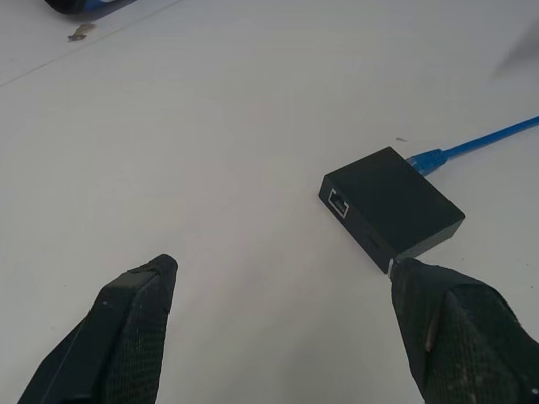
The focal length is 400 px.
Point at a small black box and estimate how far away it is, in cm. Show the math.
Location: (390, 210)
Endpoints: (354, 163), (429, 249)
Span in the image = √((429 − 354)² + (249 − 163)²) = 114 px
Physical span ≈ 5.7 cm
Depth = focal length × physical span ÷ span in the image = 400 × 5.7 ÷ 114 = 20.0 cm
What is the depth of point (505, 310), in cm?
6.7
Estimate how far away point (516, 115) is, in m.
0.252
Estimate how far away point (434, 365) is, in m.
0.078
